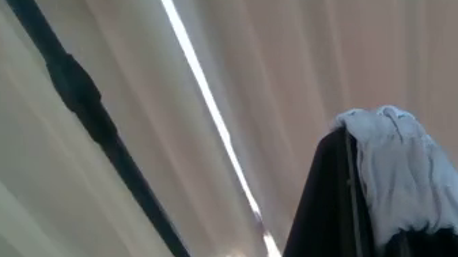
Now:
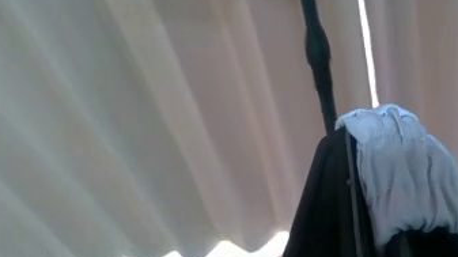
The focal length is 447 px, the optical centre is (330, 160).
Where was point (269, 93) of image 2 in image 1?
[84, 134]
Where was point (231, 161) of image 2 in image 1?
[60, 221]
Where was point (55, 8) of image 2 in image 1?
out of view
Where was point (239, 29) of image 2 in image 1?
[18, 61]
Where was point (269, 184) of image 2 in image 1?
[120, 237]
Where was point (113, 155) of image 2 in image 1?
out of view
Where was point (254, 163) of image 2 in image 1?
[93, 218]
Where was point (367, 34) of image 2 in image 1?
[191, 48]
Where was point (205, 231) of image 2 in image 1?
out of view
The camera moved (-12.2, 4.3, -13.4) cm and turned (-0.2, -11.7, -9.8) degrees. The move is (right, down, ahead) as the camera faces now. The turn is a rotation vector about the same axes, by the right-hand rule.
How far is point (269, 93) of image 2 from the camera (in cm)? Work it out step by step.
In image 1: (84, 134)
Lens distortion: small
With the camera's turn undone = (84, 134) rotated by (0.2, 11.7, 9.8) degrees = (199, 104)
Disparity in x = 199 - 269 = -70 px
Pixels from centre = 199 - 330 = -131 px
Depth = (focal length × move right - pixels from centre × move ahead) / disparity = (447 × (-12.2) - (-131) × (-13.4)) / (-70) = (-5453.4 - 1755.4) / (-70) = -7208.8 / (-70) = 103.0 cm
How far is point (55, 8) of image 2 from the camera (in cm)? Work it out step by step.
In image 1: out of view, so can't triangulate
Estimated depth ≈ 86.1 cm
